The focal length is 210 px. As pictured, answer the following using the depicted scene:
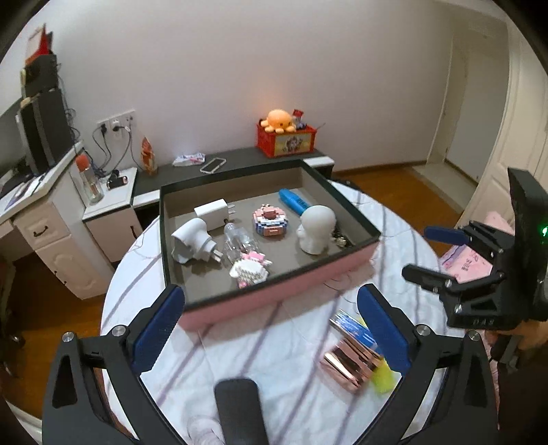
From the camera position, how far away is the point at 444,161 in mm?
2776

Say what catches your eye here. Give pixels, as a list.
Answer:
- black remote (239, 409)

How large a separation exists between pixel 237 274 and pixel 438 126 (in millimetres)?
3446

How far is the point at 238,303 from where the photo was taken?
21.3 centimetres

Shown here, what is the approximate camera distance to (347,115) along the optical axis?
1.489m

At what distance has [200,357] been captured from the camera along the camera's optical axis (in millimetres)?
192

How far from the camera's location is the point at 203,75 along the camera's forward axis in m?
0.917

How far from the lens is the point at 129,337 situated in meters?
0.061

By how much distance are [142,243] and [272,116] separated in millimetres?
1060

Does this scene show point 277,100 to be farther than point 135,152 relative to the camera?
Yes

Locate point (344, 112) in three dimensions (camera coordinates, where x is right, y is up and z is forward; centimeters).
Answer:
(60.7, 90.8, 145.6)

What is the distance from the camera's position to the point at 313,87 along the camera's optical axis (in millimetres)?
1224

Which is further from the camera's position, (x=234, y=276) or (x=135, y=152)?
(x=135, y=152)

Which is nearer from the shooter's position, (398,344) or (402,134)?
(398,344)

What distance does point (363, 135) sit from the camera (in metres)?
1.697

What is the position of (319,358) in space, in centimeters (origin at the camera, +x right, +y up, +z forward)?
(5.7, -15.0, 19.8)

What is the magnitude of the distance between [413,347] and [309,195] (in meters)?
0.374

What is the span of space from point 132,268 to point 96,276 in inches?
36.07
